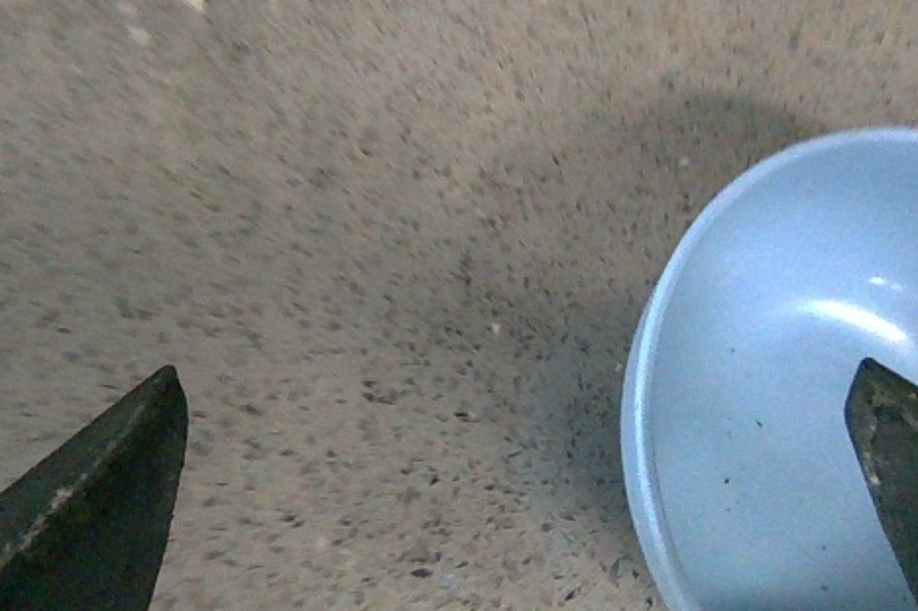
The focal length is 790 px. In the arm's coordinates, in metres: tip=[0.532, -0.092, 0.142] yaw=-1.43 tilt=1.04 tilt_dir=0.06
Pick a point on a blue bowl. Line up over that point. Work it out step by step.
Blue bowl: at (905, 248)
Where the gripper would land: (414, 510)
Error right in the picture ≈ 0.121 m
Error up in the picture ≈ 0.063 m
Picture right, in the arm's axes = (cos(yaw), sin(yaw)) = (cos(-1.43), sin(-1.43)) = (0.140, -0.990)
Picture up, in the arm's axes = (-sin(yaw), cos(yaw)) = (0.990, 0.140)
Move = error right × picture right + error up × picture up = 0.121 × (0.140, -0.990) + 0.063 × (0.990, 0.140) = (0.079, -0.111) m
Goal = tip + move = (0.532, -0.092) + (0.079, -0.111) = (0.611, -0.203) m
Length of the move = √(0.079² + (-0.111)²) = 0.136 m
Lined up already (within 0.02 m)? 0.136 ≥ 0.02, so no
